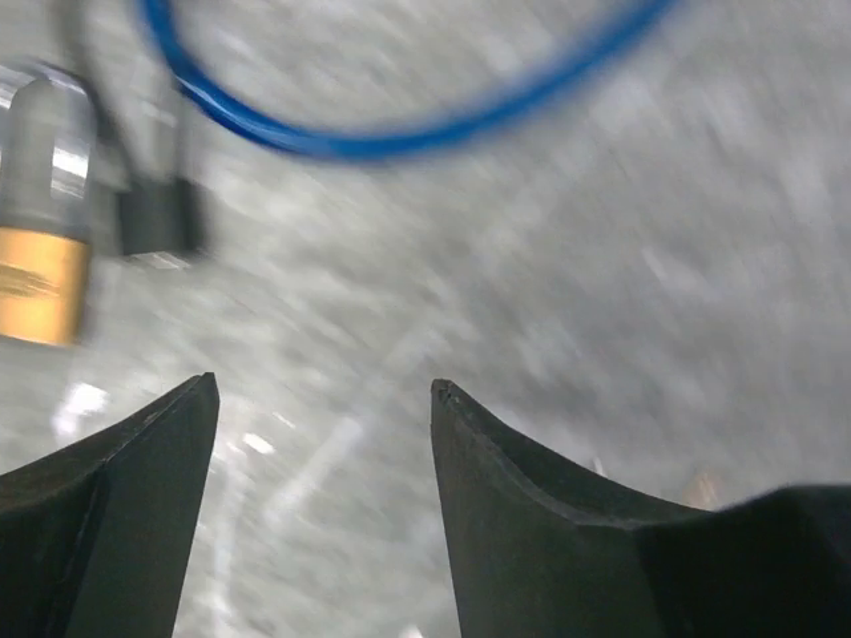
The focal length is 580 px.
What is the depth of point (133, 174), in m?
0.242
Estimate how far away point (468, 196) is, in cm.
22.5
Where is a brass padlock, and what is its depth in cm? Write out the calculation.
Position in the image: (19, 266)
Edge pixels: (16, 337), (39, 62)
Apparent size = sqrt((39 - 16)^2 + (337 - 62)^2) = 276 px
Actual size ≈ 11.8 cm
Depth = focal length * actual size / apparent size = 580 * 11.8 / 276 = 24.8 cm
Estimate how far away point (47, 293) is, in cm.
23.8
